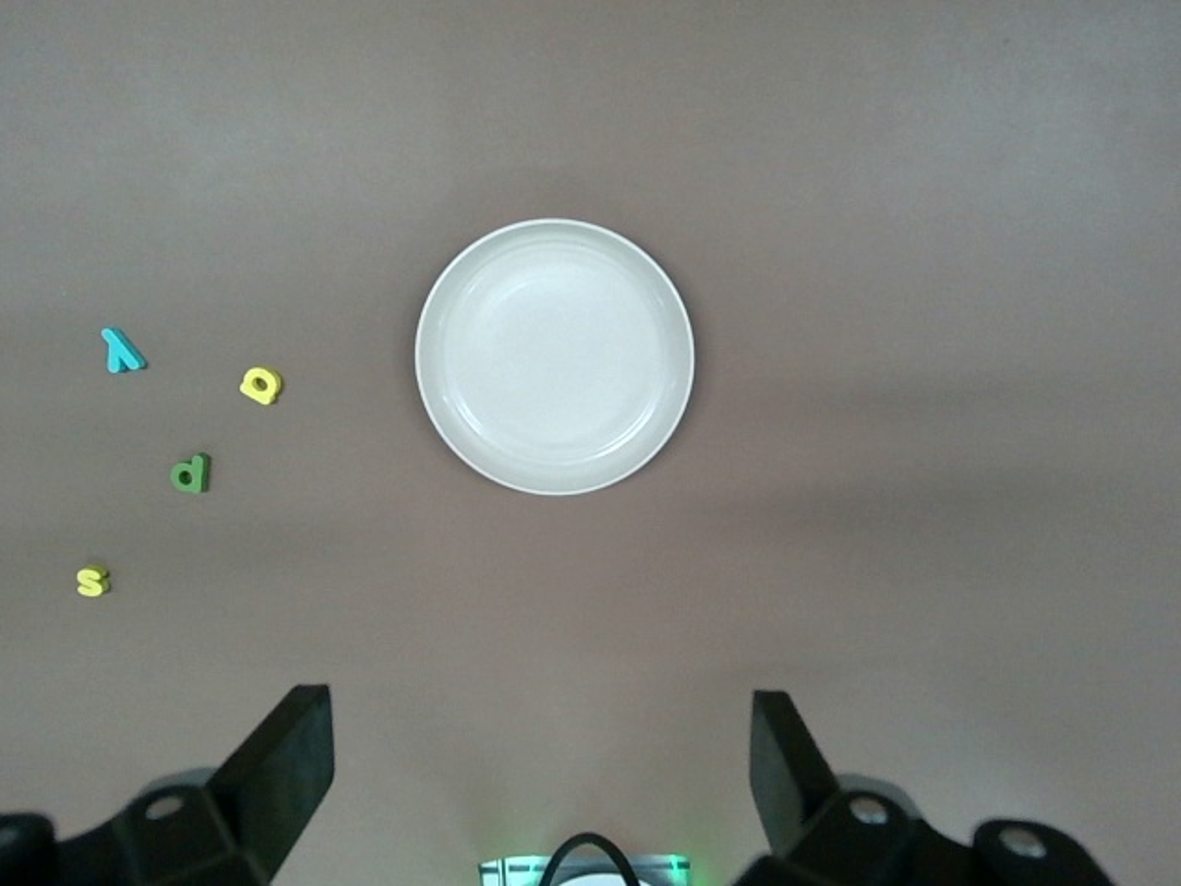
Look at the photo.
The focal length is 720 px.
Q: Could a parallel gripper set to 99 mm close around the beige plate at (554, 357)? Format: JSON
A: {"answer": false}
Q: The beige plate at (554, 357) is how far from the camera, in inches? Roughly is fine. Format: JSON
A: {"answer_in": 21}
